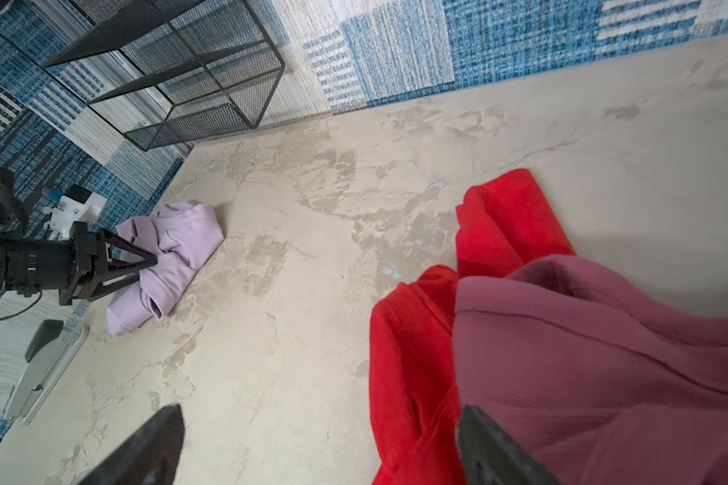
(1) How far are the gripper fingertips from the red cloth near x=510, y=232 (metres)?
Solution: 0.23 metres
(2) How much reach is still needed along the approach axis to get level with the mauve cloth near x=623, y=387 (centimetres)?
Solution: 2 centimetres
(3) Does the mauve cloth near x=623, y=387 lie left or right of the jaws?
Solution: Right
